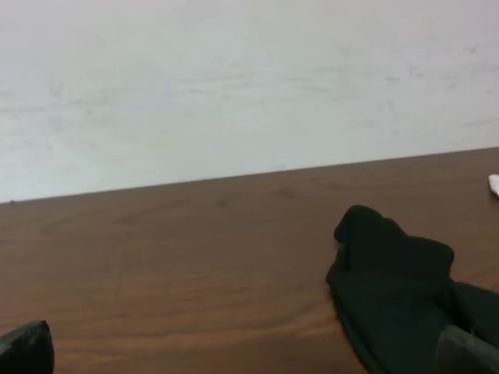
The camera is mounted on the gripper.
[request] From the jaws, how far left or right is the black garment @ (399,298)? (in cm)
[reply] 12.3 to the right
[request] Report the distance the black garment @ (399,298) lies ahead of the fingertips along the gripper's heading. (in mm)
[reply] 182
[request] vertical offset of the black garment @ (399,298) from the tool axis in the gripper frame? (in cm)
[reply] 11.8 down
